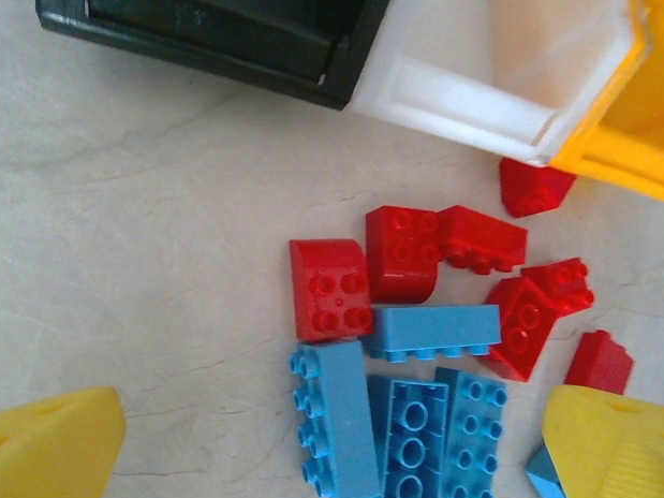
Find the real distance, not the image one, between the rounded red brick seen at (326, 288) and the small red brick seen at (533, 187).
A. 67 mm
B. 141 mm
B.
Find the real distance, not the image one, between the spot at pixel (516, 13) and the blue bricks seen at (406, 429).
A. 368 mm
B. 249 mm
B.
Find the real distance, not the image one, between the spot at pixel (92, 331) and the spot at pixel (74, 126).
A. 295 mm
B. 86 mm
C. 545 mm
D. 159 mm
B.
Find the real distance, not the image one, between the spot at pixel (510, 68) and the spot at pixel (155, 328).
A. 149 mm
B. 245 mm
B.
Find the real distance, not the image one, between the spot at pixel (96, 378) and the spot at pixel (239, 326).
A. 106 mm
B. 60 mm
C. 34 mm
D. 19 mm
B.
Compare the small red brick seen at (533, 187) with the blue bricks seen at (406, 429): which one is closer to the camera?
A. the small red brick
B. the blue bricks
B.
